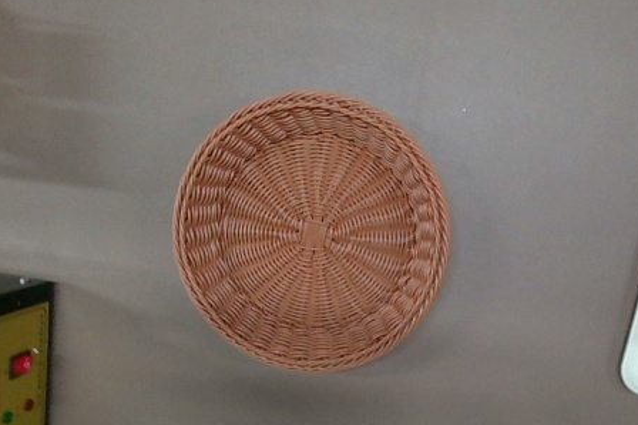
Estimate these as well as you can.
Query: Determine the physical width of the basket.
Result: In reality, the basket is 11.4 inches wide.
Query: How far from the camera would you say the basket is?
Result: The picture puts the basket at a depth of 24.5 inches.
